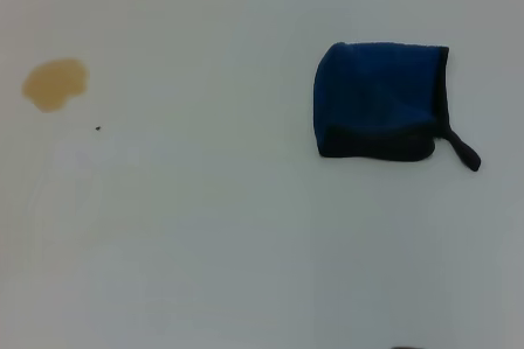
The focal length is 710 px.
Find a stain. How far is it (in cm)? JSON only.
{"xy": [55, 81], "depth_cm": 62.5}
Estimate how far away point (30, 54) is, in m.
0.64
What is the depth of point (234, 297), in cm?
51.9
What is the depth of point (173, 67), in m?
0.64
